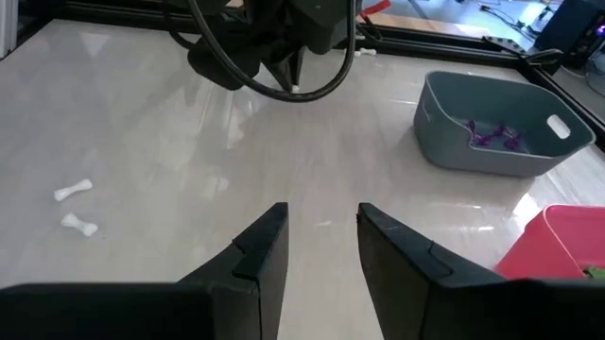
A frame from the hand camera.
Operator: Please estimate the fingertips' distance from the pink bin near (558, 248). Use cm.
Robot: 16.8 cm.
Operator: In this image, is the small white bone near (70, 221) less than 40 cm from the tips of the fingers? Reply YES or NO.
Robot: YES.
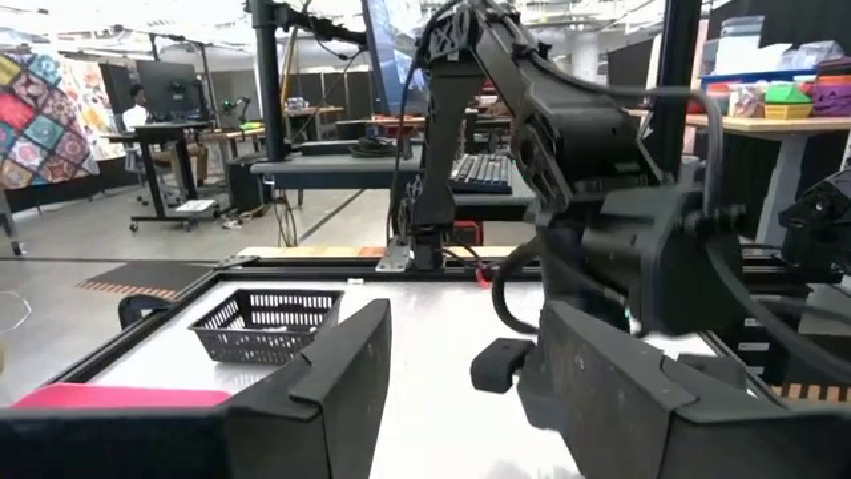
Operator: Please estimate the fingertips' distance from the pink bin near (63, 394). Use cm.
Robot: 43.0 cm.
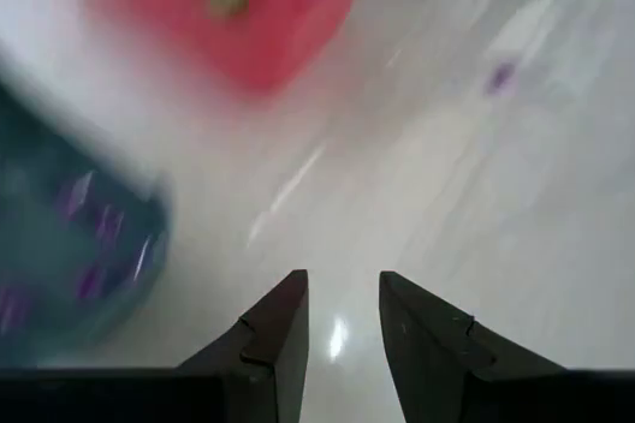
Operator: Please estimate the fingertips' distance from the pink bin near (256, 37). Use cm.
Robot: 21.6 cm.
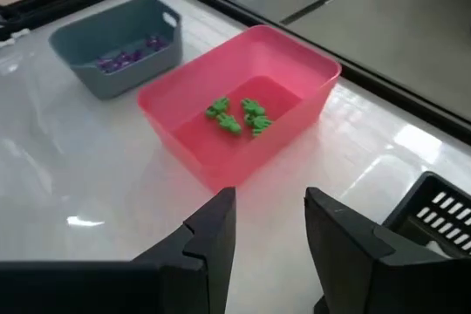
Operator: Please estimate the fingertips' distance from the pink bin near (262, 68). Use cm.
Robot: 30.1 cm.
